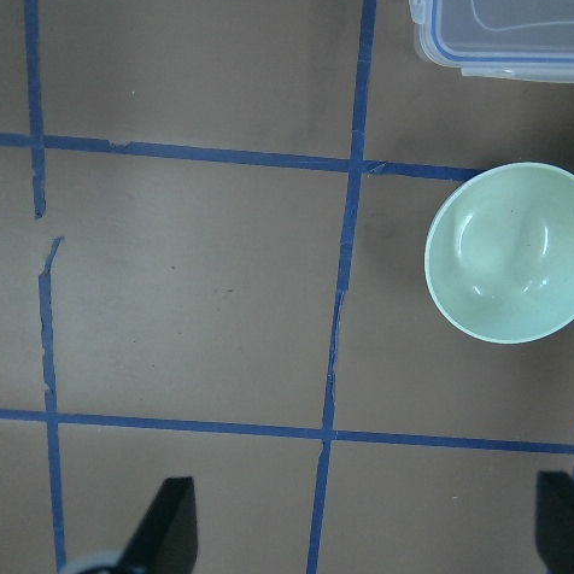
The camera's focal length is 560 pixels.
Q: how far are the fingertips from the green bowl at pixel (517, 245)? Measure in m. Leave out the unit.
0.343
